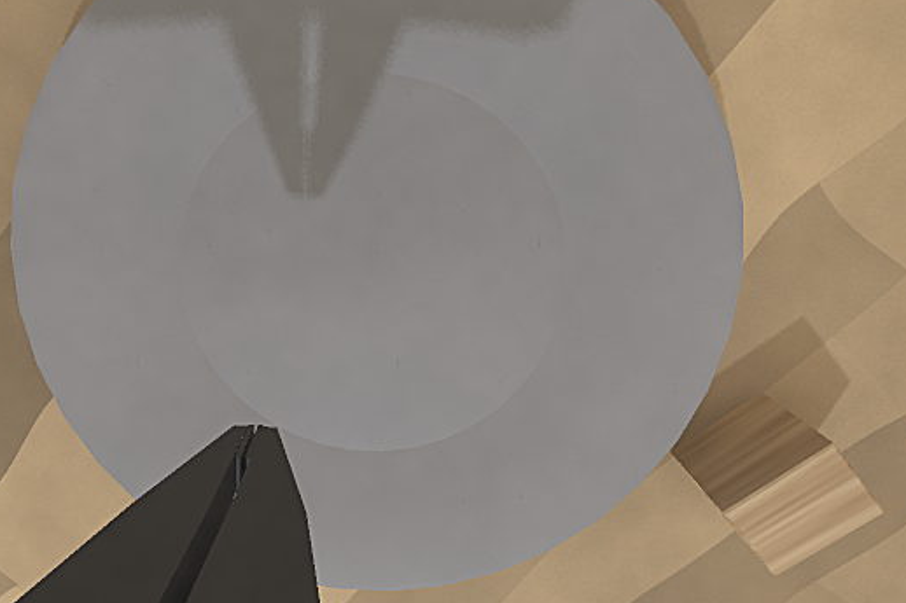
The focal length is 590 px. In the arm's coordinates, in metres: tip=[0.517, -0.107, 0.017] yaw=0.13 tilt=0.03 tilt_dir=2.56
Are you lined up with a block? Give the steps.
Block: pixel (777, 483)
Spot straight below the gripper: (299, 344)
Gap right in the picture ≈ 0.163 m
Gap up in the picture ≈ -0.025 m
Picture right, in the arm's axes = (cos(yaw), sin(yaw)) = (cos(0.13), sin(0.13)) = (0.992, 0.130)
Picture up, in the arm's axes = (-sin(yaw), cos(yaw)) = (-0.130, 0.992)
Move = gap right × picture right + gap up × picture up = 0.163 × (0.992, 0.130) + (-0.025) × (-0.130, 0.992) = (0.165, -0.004) m
Target = tip + move = (0.517, -0.107) + (0.165, -0.004) = (0.682, -0.111) m
Length of the move = √(0.165² + (-0.004)²) = 0.165 m
Lined up (within 0.02 m)? 0.165 ≥ 0.02, so no
